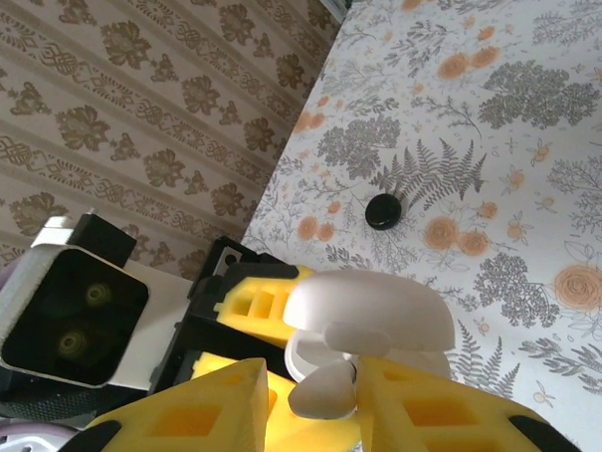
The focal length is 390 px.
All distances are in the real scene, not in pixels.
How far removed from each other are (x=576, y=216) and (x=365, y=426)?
37.5 centimetres

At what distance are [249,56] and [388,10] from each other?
25.7 cm

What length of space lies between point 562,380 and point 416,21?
0.532 meters

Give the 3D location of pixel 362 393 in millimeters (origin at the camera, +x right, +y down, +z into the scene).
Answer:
(14, 37, 86)

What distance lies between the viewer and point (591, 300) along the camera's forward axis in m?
0.331

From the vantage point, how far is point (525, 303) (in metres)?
0.365

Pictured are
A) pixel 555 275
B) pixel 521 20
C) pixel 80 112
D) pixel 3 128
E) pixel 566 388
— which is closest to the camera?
pixel 566 388

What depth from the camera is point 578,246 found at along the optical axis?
35.1 centimetres

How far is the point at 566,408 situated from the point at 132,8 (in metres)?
0.721

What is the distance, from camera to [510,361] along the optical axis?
0.356 metres

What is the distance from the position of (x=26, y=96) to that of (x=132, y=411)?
61.1 cm

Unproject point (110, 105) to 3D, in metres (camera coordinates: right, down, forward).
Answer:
(-0.290, -0.184, 0.593)

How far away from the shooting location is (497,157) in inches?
17.09

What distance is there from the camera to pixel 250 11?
69.3 cm

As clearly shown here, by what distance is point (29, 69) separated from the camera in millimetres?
522

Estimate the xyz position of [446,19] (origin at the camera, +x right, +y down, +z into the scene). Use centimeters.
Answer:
(21.3, -30.2, 56.0)

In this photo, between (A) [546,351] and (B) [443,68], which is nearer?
(A) [546,351]

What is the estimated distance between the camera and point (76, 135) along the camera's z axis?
0.575 metres

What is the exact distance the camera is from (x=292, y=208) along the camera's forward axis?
0.646 m

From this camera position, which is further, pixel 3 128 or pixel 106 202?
pixel 106 202

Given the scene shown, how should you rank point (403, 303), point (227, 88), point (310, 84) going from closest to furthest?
1. point (403, 303)
2. point (227, 88)
3. point (310, 84)

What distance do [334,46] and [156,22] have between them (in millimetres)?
315

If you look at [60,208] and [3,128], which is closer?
[3,128]
